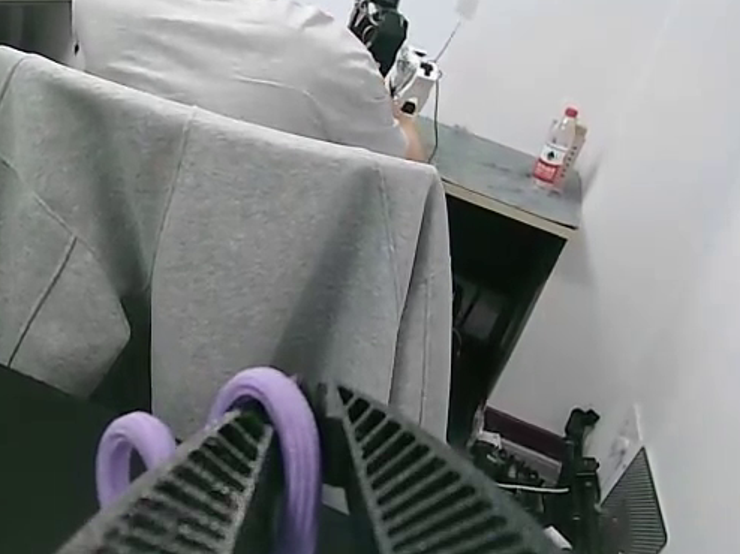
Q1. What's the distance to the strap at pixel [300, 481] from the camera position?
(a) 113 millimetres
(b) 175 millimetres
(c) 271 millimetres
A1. a

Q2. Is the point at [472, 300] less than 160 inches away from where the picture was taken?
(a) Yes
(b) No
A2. a

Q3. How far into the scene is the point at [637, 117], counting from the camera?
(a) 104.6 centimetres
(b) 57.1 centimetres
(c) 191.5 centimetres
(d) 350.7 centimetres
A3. c

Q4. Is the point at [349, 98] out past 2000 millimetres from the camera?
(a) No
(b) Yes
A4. a

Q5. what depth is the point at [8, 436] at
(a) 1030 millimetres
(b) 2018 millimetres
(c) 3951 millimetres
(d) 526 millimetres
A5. d

